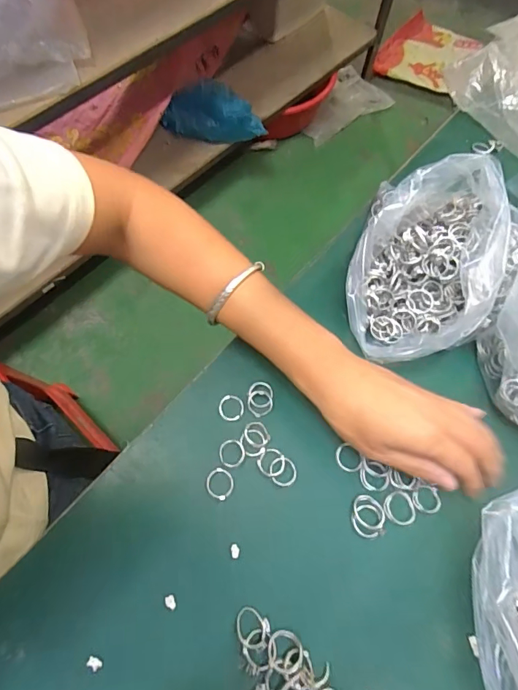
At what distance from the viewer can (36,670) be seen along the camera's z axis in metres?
0.30

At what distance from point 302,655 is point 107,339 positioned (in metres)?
1.04

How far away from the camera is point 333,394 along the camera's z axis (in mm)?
315

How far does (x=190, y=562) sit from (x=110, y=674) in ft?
0.26

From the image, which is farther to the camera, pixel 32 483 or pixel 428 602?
pixel 32 483

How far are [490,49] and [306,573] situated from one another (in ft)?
1.85

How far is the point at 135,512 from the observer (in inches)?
13.41

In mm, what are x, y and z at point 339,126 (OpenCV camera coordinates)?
(270, -752, 1407)

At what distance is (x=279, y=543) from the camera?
13.45 inches

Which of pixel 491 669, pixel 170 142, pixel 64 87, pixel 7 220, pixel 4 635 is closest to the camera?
pixel 7 220

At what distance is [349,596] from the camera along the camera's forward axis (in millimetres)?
336

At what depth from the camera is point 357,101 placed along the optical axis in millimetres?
1423

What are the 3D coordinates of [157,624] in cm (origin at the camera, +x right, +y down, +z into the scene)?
(-7.2, 18.6, 31.8)

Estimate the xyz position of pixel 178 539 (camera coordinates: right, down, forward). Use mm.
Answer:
(-62, 139, 336)

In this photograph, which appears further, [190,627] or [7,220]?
[190,627]

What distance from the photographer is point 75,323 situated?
1198mm

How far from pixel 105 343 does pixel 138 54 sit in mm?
770

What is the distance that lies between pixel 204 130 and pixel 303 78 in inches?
15.54

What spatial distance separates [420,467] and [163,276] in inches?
9.01

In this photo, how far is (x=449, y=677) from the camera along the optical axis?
328mm

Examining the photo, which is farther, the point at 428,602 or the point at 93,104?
the point at 93,104

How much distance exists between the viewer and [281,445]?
363mm

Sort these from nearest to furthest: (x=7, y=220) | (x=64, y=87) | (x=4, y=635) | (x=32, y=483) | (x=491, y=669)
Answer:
(x=7, y=220) → (x=491, y=669) → (x=4, y=635) → (x=32, y=483) → (x=64, y=87)
